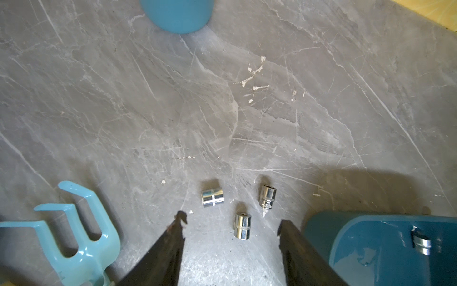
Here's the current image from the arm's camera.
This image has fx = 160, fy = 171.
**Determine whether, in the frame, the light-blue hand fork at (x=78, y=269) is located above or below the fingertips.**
The light-blue hand fork at (x=78, y=269) appears below the fingertips in the frame.

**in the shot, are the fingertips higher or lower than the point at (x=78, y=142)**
In the shot, the fingertips appear lower than the point at (x=78, y=142).

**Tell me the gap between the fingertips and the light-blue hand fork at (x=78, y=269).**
My estimate: 18.9 centimeters.

